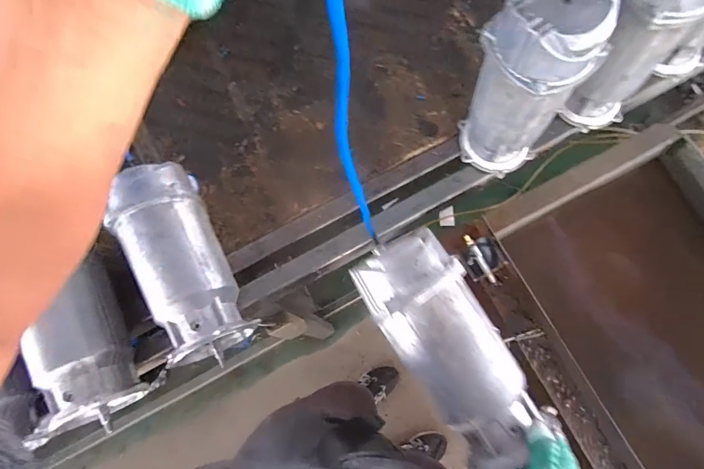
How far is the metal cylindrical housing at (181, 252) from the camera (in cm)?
58.7
